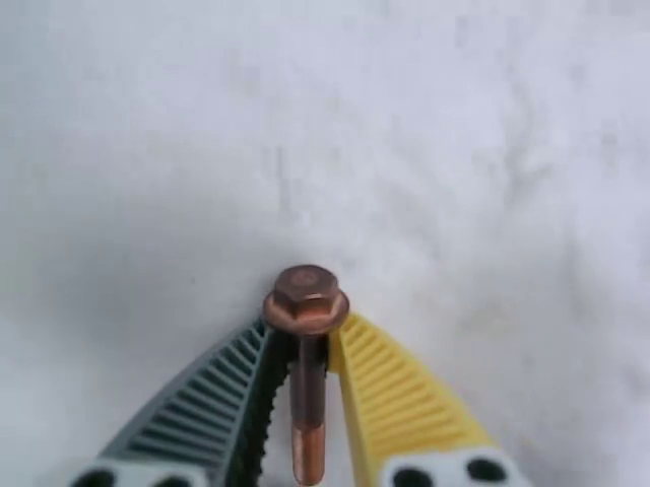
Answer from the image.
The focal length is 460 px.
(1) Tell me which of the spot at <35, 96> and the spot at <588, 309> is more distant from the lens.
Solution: the spot at <588, 309>
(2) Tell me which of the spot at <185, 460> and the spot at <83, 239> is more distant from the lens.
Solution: the spot at <83, 239>
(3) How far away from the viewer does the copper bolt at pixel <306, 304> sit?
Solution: 4.3 inches
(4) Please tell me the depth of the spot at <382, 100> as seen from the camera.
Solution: 4.3 inches
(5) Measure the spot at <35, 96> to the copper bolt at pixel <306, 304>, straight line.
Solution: 3.2 inches
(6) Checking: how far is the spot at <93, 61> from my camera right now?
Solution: 4.2 inches
